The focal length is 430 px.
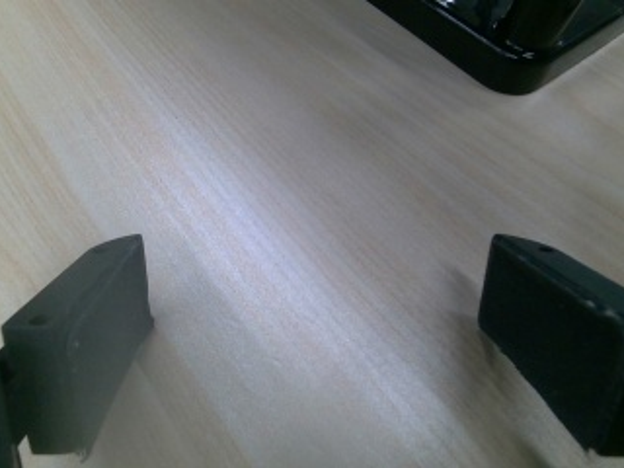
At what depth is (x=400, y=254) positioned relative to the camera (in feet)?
0.369

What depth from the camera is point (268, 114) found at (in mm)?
133

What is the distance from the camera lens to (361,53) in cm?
14.9

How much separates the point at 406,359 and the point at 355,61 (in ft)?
0.330

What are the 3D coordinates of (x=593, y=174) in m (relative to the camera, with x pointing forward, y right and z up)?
(0.129, 0.081, 0.017)

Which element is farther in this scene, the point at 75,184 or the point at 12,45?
the point at 12,45

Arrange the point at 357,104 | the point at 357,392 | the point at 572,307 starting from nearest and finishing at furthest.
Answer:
the point at 572,307, the point at 357,392, the point at 357,104

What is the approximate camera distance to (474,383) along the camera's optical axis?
0.098 metres

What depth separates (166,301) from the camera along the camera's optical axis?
0.334 feet

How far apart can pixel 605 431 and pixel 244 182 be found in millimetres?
94

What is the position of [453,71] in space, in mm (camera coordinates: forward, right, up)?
(147, 47, 55)

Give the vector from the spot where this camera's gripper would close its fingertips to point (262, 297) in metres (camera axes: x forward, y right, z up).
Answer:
(-0.009, -0.012, -0.009)

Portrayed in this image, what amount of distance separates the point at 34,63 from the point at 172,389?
0.124 meters

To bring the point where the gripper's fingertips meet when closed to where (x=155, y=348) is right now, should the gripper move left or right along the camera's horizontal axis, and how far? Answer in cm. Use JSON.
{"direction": "left", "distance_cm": 3.6}

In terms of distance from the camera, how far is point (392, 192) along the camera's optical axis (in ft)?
0.399

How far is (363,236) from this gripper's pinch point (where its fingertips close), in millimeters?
15

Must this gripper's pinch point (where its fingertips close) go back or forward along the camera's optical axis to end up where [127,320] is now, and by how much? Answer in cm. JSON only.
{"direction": "back", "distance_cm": 3.7}

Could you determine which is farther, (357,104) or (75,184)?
(357,104)

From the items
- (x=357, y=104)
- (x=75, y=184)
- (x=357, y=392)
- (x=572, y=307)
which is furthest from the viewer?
(x=357, y=104)

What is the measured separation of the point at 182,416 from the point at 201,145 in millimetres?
76

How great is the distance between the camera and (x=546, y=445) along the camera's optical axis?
3.66 inches

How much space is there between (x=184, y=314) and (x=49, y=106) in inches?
3.43

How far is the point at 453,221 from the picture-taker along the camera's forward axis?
0.118 metres

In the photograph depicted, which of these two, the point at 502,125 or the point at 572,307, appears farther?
the point at 502,125

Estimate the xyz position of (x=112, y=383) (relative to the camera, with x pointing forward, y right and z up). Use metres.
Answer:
(0.069, -0.034, -0.025)

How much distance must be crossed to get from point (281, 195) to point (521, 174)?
0.228 ft

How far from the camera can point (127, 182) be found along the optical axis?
0.118m
